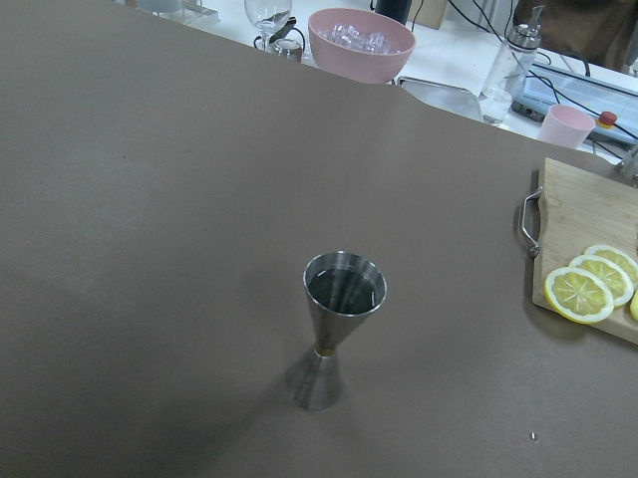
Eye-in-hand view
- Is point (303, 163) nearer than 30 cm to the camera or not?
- No.
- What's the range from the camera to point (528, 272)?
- 45.2 cm.
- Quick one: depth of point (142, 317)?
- 35.4 cm.
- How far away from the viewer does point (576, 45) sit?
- 138.4 cm.
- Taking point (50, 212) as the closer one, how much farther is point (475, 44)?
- 71.4 cm.
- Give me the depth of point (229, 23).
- 97.6 cm.
